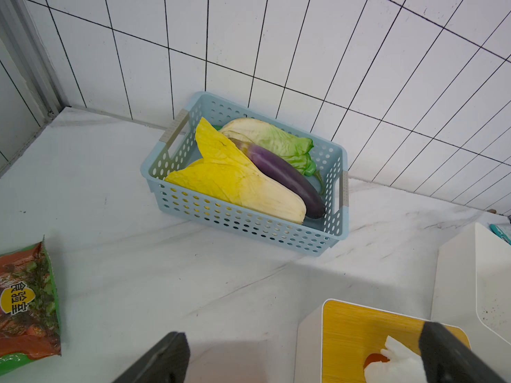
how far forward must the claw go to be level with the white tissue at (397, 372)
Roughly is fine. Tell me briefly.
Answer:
Close to 0.09m.
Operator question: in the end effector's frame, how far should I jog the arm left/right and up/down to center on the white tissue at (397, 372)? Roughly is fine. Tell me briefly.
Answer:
It's 0.12m right and 0.18m down in the gripper's frame.
